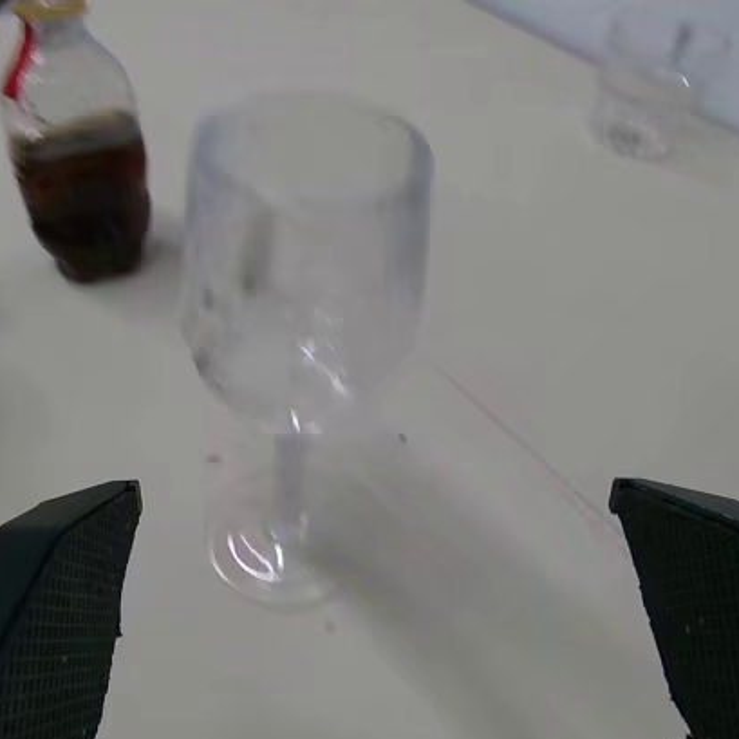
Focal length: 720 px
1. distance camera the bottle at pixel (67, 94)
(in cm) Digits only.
33.8
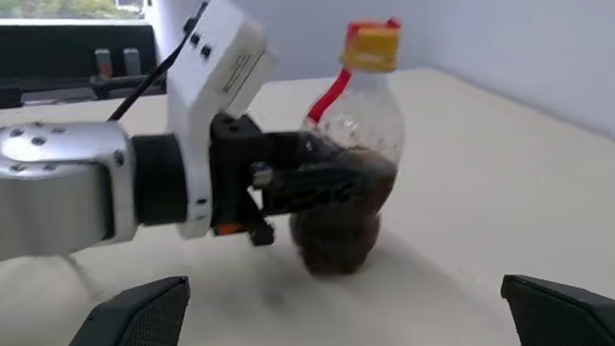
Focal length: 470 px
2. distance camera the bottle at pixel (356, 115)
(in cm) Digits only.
26.7
